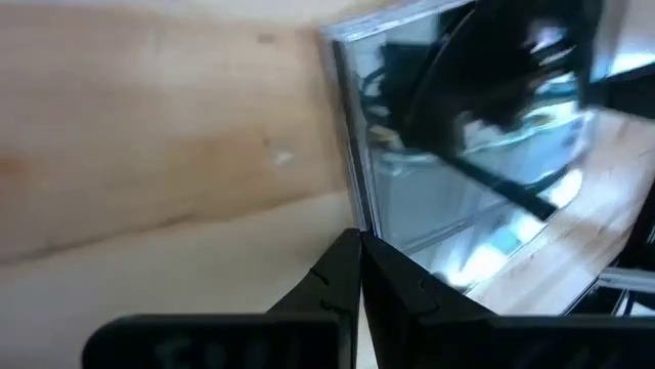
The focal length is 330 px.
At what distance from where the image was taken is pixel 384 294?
7.5 cm

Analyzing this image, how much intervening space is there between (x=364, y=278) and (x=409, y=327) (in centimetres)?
3.2

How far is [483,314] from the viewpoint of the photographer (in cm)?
5.8

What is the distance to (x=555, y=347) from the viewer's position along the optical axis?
0.04 metres

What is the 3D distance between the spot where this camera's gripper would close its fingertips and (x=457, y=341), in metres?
0.07

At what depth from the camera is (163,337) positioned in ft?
0.11

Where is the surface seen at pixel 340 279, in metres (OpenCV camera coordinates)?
(0.002, 0.020, 0.071)

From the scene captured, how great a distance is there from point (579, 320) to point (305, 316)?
2.9 cm

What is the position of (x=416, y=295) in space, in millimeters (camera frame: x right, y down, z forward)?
(17, 21, 65)

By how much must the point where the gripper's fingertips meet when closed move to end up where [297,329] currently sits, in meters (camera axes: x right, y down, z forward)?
(-0.014, -0.004, -0.075)

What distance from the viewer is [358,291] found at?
0.07 meters

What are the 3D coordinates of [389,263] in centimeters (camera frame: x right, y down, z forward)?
(1.4, 1.8, 7.9)

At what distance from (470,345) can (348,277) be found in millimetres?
34

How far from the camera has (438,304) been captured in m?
0.06

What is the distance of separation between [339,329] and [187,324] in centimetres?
1.6

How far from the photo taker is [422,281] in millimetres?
70

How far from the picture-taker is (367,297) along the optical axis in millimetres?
91

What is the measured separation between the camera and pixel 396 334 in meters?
0.07
